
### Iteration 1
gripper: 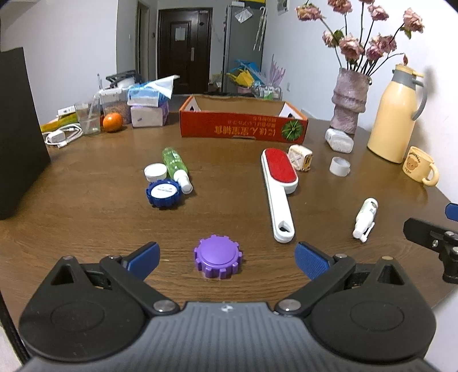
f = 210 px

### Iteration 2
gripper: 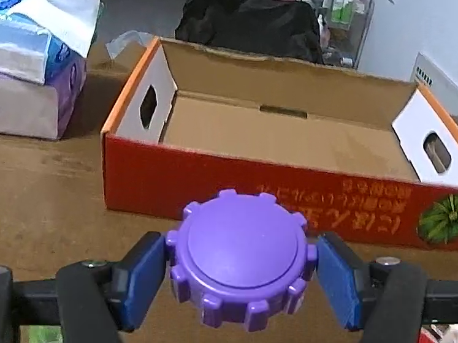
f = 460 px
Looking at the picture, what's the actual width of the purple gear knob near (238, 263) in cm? about 4.5 centimeters
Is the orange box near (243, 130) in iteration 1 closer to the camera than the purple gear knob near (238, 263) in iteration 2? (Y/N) N
